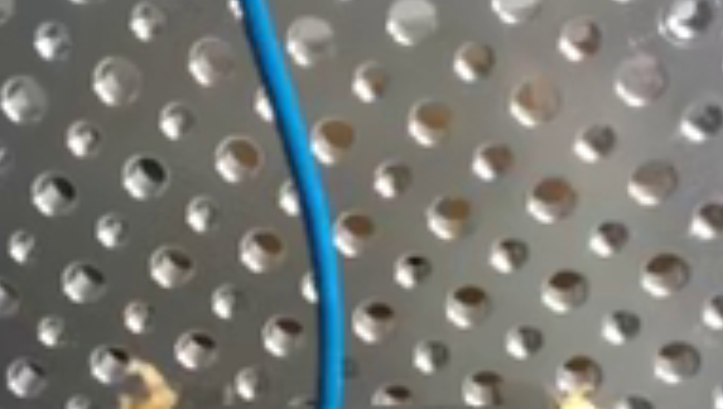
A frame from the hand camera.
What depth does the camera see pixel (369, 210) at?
23.3 centimetres
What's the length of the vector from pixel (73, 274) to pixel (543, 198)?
10.1 centimetres
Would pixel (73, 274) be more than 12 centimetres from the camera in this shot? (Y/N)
Y
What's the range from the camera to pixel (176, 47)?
22.5 centimetres
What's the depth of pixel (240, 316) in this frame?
24.2 centimetres
